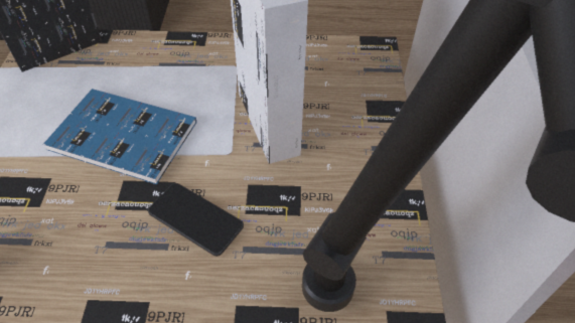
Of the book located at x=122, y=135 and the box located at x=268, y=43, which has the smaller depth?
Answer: the box
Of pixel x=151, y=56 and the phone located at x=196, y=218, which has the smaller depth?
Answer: the phone located at x=196, y=218
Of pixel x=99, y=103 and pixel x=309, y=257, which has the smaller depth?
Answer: pixel x=309, y=257
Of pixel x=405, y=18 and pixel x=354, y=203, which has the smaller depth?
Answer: pixel x=354, y=203
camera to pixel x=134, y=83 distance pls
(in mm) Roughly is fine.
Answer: ~983 millimeters
